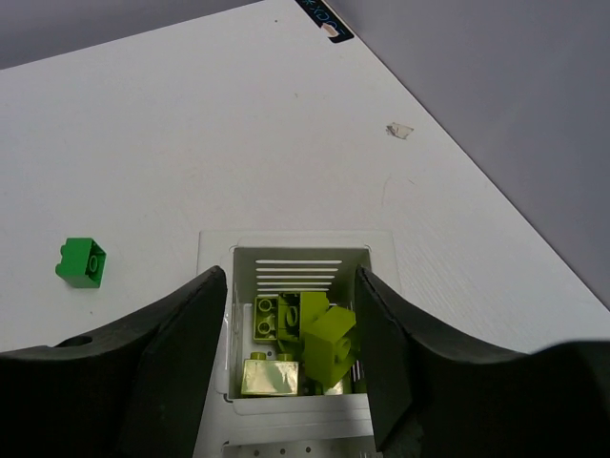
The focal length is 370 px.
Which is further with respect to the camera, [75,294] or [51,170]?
[51,170]

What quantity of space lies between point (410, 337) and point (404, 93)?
42.8 cm

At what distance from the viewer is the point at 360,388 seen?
218 mm

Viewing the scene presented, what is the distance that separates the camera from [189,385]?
0.108 meters

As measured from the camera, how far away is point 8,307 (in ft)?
0.962

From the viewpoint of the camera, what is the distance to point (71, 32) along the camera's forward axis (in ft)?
1.462

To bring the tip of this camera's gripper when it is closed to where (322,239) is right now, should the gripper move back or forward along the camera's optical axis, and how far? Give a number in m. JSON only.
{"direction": "forward", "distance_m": 0.056}

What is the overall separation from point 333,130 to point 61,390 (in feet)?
1.286

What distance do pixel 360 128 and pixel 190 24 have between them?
259mm

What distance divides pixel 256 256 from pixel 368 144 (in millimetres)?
249

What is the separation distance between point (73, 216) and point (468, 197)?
386 millimetres

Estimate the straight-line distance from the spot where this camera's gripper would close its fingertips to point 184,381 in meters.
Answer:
0.059

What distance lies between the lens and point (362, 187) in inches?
15.07

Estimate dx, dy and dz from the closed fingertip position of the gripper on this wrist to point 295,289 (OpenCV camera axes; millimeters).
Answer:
(0, 22, 110)

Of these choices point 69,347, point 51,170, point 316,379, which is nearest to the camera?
point 69,347

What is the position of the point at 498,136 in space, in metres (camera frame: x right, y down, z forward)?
(0.197, -0.100, 0.379)

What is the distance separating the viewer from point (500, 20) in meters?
0.327

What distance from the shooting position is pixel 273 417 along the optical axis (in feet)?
0.534

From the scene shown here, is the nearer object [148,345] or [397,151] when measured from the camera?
[148,345]

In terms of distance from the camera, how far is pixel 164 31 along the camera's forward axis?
45.6 cm

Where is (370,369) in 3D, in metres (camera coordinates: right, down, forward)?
(0.020, 0.042, 0.117)

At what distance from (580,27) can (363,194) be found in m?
0.214

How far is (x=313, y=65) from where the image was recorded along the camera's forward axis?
0.457 metres

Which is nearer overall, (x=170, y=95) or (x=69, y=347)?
(x=69, y=347)

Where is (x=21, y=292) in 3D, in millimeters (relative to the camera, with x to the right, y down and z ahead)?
(-230, 47, 299)

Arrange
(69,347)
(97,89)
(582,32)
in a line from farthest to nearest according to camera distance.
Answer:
1. (97,89)
2. (582,32)
3. (69,347)

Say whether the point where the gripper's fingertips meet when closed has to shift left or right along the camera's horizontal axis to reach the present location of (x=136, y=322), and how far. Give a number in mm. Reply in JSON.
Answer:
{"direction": "left", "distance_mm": 34}
